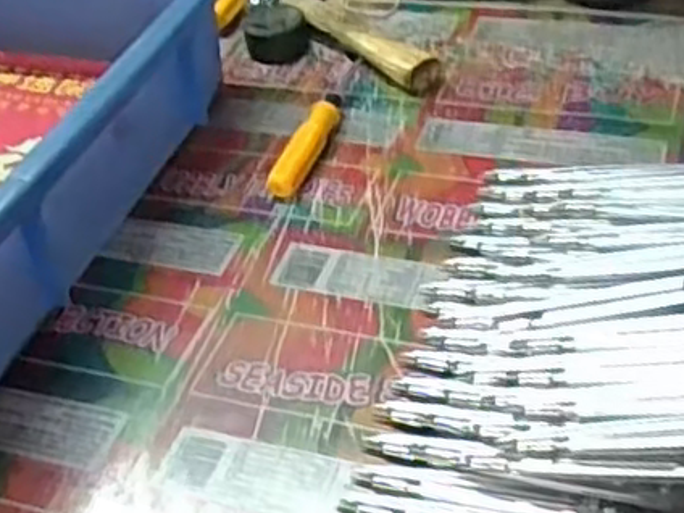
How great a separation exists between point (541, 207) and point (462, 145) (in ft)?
0.278

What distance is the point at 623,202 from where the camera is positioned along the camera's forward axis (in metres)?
0.421

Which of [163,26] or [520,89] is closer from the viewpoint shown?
[163,26]

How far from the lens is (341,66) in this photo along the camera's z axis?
582 millimetres

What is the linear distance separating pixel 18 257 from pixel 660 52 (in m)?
0.369

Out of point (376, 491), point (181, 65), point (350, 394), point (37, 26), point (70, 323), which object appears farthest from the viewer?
point (37, 26)

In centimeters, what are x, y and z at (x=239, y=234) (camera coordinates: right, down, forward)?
(-4.9, -1.0, 47.1)

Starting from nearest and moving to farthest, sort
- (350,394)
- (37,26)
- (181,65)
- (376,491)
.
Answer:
(376,491) → (350,394) → (181,65) → (37,26)

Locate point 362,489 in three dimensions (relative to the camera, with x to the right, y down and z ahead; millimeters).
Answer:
(7, 84, 350)

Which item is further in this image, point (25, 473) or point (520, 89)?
point (520, 89)

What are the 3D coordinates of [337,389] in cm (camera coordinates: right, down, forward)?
(-0.2, 5.3, 39.1)

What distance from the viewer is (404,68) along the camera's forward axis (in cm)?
54.9

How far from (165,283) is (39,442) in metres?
0.095

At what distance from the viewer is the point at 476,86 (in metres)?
0.549

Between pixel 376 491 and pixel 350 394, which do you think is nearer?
pixel 376 491

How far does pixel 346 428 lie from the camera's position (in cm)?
37.6

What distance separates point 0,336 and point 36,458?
5.2 cm

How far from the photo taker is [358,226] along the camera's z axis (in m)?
0.468

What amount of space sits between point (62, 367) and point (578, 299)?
21.5 cm

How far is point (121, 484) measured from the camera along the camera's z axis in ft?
1.204

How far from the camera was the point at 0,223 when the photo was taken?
375 mm

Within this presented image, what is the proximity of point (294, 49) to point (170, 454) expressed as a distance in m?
0.304

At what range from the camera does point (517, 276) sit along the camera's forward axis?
40.7cm
